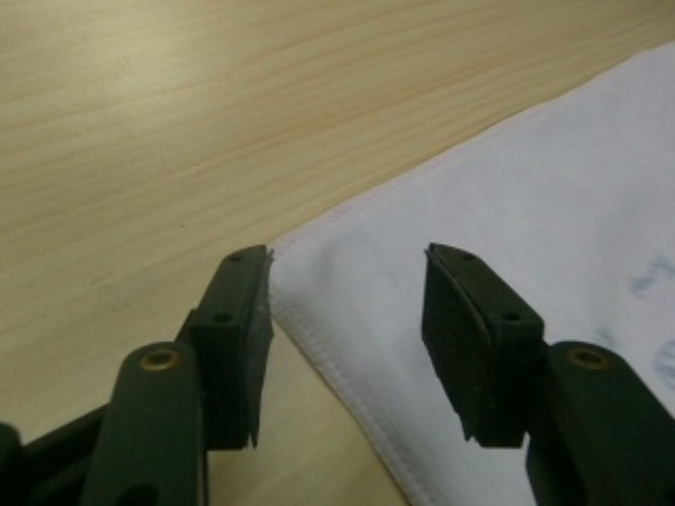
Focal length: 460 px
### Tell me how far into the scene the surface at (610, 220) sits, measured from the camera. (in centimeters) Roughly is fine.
Maybe 20 cm.

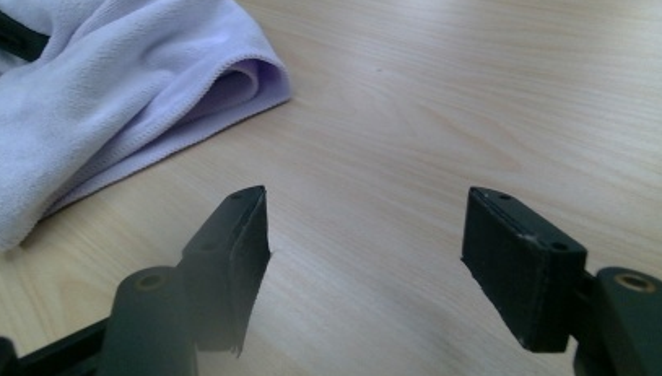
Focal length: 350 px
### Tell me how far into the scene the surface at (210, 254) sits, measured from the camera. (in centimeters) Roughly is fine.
Maybe 7 cm.

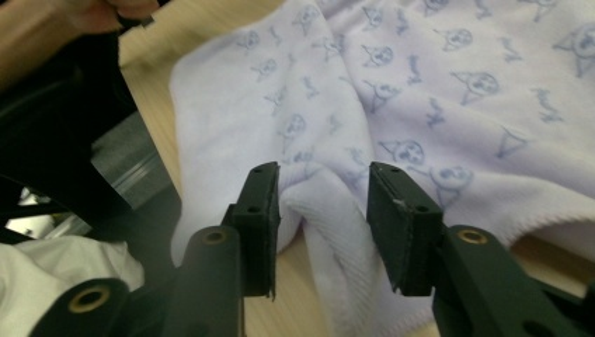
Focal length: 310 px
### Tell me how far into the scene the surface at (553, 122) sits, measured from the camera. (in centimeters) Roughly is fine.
Maybe 17 cm.

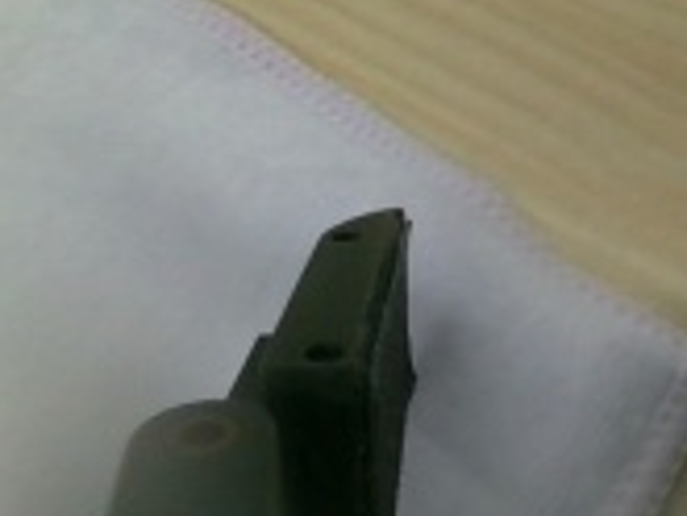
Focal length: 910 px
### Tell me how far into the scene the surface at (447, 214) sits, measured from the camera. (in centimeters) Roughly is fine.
Maybe 13 cm.

